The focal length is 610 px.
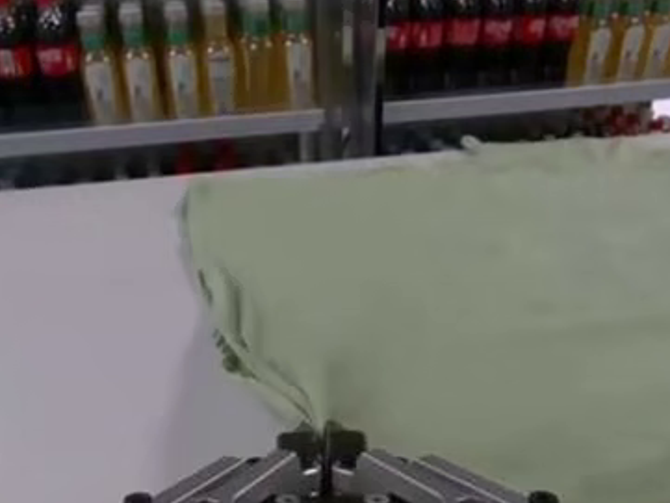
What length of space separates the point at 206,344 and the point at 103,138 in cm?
83.6

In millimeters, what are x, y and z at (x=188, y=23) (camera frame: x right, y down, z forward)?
(-265, -406, 1102)

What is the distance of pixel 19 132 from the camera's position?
3.434ft

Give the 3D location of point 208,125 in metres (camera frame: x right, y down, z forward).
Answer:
(-0.236, -0.231, 1.133)

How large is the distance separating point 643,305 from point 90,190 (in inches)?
19.29

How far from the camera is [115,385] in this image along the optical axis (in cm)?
33.4

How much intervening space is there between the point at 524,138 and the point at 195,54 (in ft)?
2.777

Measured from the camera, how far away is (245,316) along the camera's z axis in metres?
0.379

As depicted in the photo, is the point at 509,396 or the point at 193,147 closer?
the point at 509,396

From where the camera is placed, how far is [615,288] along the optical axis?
42.2 cm

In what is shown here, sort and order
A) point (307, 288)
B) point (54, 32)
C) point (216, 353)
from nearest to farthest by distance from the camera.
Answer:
point (216, 353) → point (307, 288) → point (54, 32)

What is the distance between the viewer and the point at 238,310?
38.5cm

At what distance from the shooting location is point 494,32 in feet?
4.084

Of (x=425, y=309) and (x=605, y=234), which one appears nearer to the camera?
(x=425, y=309)

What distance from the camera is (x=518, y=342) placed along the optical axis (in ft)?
1.193

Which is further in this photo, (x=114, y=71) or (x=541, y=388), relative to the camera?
(x=114, y=71)

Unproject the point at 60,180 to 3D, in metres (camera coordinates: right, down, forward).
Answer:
(-0.591, -0.151, 1.278)

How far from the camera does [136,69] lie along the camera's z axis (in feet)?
3.548

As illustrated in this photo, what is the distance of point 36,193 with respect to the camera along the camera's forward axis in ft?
1.941

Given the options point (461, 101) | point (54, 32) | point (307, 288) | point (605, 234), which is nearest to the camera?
point (307, 288)

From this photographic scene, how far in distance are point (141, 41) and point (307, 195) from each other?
694 millimetres

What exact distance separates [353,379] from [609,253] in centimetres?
24.7

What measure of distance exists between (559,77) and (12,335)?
1246 mm
